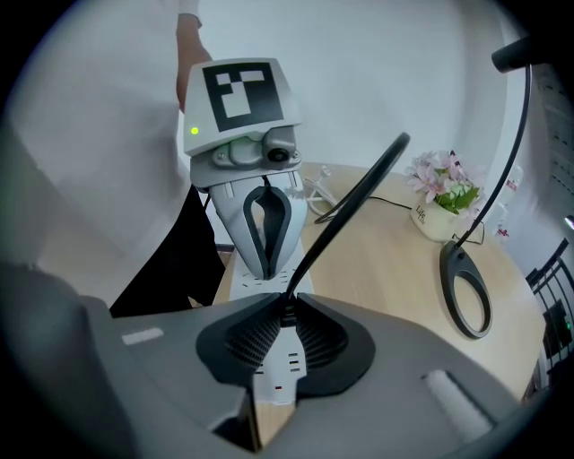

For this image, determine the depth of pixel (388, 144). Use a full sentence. The photo places pixel (388, 144) at a depth of 559 mm.
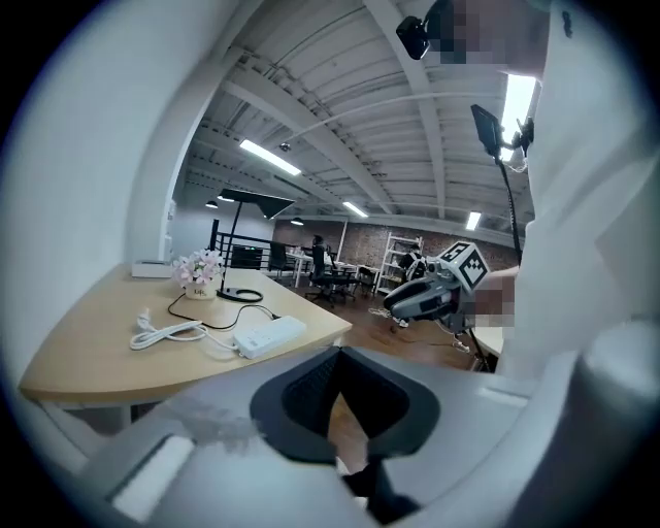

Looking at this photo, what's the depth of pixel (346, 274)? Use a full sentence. From the lens, pixel (346, 274) is about 3546 mm away.
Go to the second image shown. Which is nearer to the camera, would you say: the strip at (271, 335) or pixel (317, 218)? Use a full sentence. Measured from the camera, the closer of the strip at (271, 335) and pixel (317, 218) is the strip at (271, 335).
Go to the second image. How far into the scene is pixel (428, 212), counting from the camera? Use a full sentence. The distance between the lens and pixel (428, 212) is 4016 mm.
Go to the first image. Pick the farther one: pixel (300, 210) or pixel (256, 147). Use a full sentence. As for pixel (300, 210) and pixel (256, 147), the farther away is pixel (300, 210).
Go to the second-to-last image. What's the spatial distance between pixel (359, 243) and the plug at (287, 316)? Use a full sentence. The straight-line distance between pixel (359, 243) and the plug at (287, 316) is 189 mm.
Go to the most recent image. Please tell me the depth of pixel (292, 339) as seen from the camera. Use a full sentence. From where the picture was taken, pixel (292, 339) is about 449 mm away.
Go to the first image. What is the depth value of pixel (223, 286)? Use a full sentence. Looking through the camera, pixel (223, 286) is about 170 mm away.
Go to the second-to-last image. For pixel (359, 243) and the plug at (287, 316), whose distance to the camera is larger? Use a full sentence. Ranking pixel (359, 243) and the plug at (287, 316) by depth, the farther comes out as pixel (359, 243).
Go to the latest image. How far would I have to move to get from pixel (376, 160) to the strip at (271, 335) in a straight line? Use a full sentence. The direct distance between pixel (376, 160) and the strip at (271, 335) works out to 3340 mm.
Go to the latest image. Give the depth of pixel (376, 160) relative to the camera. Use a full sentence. In camera coordinates, pixel (376, 160) has a depth of 2630 mm.
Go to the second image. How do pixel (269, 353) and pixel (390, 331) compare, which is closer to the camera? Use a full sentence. Of pixel (269, 353) and pixel (390, 331), the shallower in depth is pixel (269, 353).
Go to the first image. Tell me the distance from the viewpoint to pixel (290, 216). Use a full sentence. From where the picture was taken, pixel (290, 216) is about 132 mm away.
